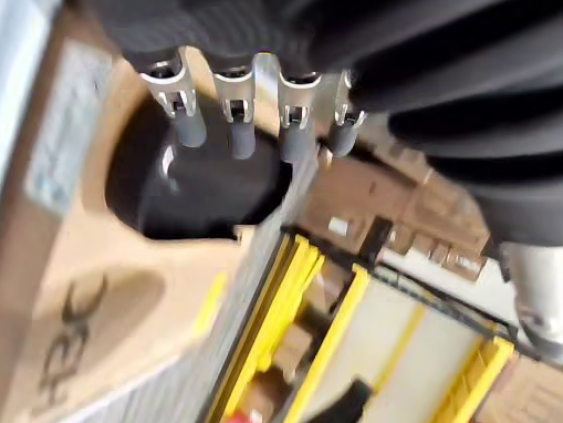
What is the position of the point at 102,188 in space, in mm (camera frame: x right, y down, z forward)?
(-163, -20, 320)

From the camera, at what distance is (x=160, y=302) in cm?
44.5

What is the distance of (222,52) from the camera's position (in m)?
0.09

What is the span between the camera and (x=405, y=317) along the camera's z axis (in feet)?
6.72

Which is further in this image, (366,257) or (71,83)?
(366,257)

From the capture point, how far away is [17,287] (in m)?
0.32

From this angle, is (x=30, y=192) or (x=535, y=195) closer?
(x=535, y=195)

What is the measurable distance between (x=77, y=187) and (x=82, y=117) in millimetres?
60

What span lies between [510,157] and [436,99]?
2.5cm

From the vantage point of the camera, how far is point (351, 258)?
188.9 cm

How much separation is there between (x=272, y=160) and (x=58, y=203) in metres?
0.28

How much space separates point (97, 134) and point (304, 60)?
0.28 meters

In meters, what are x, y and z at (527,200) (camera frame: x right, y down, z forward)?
(0.058, -0.002, 0.081)

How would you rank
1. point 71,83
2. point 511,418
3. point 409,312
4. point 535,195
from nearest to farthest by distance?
point 535,195 → point 71,83 → point 511,418 → point 409,312

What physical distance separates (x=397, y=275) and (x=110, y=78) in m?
1.90

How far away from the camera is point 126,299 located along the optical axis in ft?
1.28

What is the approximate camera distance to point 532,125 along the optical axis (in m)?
0.06

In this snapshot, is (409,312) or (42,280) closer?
(42,280)

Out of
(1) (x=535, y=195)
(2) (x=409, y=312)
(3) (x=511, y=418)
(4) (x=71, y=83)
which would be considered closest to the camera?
(1) (x=535, y=195)

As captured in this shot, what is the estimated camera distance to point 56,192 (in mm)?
306

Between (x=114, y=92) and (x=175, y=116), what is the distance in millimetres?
195

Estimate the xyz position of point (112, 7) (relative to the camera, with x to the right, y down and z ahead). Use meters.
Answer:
(-0.037, -0.044, 0.079)

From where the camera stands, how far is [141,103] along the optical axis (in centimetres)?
31.4
